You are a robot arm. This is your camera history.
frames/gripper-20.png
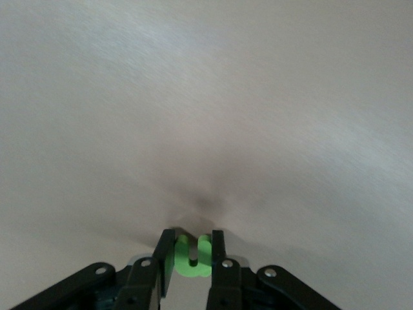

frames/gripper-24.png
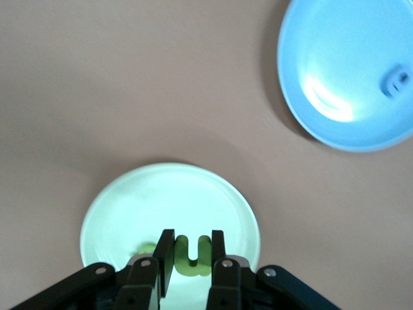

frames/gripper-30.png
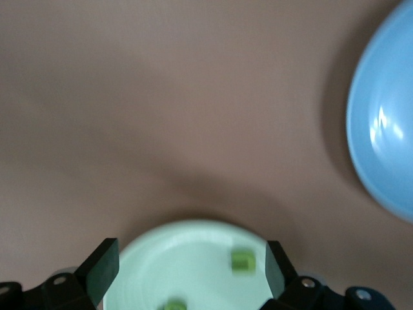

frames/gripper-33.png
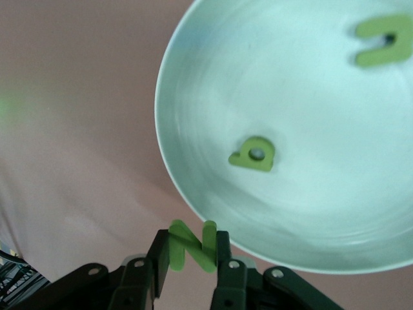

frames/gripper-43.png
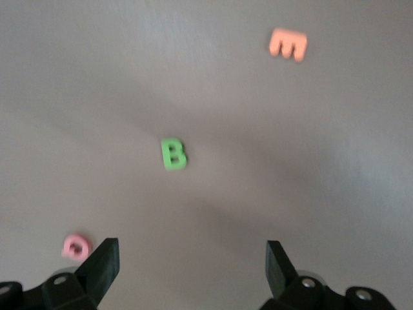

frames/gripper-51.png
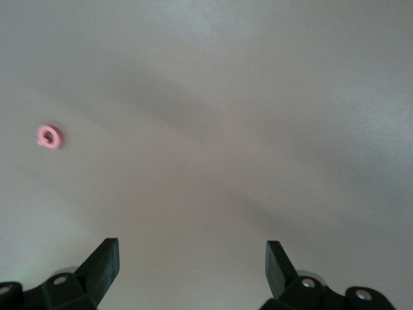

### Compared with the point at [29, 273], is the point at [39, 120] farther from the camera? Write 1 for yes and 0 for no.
0

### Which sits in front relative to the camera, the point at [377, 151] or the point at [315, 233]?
point at [377, 151]

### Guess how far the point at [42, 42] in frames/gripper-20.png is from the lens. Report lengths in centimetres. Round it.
14

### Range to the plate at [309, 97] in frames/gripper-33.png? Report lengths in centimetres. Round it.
16

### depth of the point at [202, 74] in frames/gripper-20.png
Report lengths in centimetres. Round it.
14

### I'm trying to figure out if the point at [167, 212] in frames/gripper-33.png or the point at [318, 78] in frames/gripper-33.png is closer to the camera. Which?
point at [318, 78] in frames/gripper-33.png

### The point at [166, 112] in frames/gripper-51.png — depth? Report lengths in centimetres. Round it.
30

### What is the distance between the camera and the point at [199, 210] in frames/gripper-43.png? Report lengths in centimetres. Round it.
29

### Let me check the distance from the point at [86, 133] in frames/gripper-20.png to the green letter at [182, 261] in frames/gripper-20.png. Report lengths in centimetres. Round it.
10

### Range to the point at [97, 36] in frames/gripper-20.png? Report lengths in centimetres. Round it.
14

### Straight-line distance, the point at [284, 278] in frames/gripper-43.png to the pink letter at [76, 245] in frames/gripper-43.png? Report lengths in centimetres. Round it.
30

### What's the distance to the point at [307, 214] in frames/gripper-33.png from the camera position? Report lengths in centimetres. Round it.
20

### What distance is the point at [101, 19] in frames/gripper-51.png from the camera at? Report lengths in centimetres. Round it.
28

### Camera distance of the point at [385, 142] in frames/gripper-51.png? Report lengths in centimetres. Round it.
26

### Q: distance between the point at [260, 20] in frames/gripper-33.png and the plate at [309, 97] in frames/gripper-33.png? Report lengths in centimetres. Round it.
6

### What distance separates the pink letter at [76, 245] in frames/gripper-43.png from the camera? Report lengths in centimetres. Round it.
33

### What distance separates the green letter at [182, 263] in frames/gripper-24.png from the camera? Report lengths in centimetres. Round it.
15

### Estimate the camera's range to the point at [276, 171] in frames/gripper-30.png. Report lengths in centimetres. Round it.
23

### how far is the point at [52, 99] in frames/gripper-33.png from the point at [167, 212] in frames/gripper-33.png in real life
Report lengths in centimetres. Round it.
19

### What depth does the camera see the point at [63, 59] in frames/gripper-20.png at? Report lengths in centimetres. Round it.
15

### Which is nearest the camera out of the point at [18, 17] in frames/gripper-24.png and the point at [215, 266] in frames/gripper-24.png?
point at [215, 266] in frames/gripper-24.png

